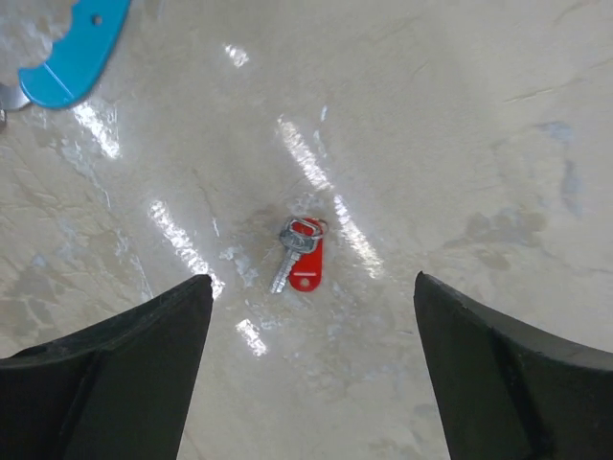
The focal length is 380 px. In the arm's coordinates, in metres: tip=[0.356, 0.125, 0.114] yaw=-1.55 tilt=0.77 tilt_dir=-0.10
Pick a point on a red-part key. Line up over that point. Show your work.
Red-part key: pixel (305, 275)
Where the gripper would land: (294, 246)
Error right in the picture ≈ 0.007 m
Error up in the picture ≈ -0.020 m
Picture right, in the arm's axes = (cos(yaw), sin(yaw)) = (cos(-1.55), sin(-1.55)) = (0.021, -1.000)
Picture up, in the arm's axes = (-sin(yaw), cos(yaw)) = (1.000, 0.021)
Move = error right × picture right + error up × picture up = 0.007 × (0.021, -1.000) + (-0.020) × (1.000, 0.021) = (-0.020, -0.007) m
Goal = tip + move = (0.356, 0.125) + (-0.020, -0.007) = (0.336, 0.118) m
Distance to move = √((-0.020)² + (-0.007)²) = 0.021 m
Lined up to begin with (within 0.02 m)? 0.021 ≥ 0.02, so no
